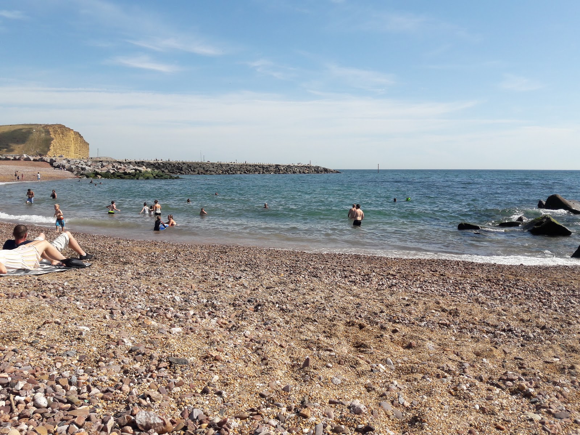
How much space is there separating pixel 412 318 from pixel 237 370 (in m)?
3.56

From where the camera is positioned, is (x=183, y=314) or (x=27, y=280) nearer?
(x=183, y=314)

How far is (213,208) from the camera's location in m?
27.8

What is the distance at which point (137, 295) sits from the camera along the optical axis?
21.9 ft

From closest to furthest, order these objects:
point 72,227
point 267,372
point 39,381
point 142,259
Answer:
point 39,381, point 267,372, point 142,259, point 72,227

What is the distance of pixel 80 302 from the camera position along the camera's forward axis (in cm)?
593

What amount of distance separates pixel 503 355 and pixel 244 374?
3.73 m

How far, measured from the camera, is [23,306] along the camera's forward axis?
5.49m

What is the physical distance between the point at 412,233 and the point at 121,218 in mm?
16826

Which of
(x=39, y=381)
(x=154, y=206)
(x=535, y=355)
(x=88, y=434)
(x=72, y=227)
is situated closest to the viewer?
(x=88, y=434)

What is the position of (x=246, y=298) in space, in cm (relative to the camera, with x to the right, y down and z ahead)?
(-83, 155, 710)

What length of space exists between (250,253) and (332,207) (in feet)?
54.1

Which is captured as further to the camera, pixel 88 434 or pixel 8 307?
pixel 8 307

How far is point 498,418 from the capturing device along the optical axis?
12.7ft

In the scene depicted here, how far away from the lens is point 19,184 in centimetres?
4406

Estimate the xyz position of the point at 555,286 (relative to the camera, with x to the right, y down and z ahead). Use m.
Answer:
(6.57, 1.72, 9.23)

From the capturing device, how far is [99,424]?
3.16m

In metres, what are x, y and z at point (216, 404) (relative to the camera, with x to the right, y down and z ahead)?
(-0.72, 1.84, 3.67)

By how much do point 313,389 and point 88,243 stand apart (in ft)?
39.2

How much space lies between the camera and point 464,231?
1923cm

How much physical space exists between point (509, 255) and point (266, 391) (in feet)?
43.5

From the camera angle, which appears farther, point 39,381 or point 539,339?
point 539,339

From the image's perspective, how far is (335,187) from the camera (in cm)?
5781
